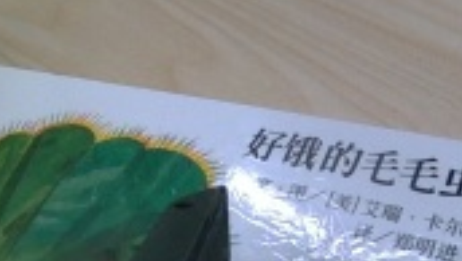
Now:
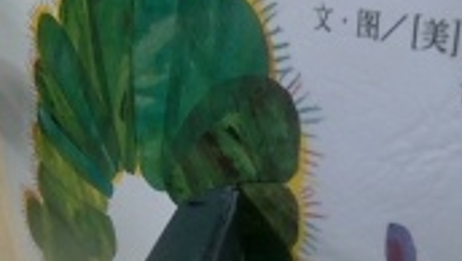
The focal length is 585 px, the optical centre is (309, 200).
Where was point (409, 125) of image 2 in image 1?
moved
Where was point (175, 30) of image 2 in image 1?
moved
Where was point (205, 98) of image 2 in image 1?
moved
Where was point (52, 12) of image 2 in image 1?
moved
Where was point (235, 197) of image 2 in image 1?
moved
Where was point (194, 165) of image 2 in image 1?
moved
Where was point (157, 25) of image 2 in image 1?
moved
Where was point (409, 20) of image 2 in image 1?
moved
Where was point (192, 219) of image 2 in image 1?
on the gripper
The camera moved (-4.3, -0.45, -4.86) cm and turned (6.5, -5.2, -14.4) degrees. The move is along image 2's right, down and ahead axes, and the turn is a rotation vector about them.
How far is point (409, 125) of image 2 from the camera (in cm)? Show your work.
Match in image 1: it moved, so can't triangulate
Depth by eye ≈ 6.9 cm
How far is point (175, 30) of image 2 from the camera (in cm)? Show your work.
Match in image 1: it moved, so can't triangulate
Depth by eye ≈ 9.5 cm
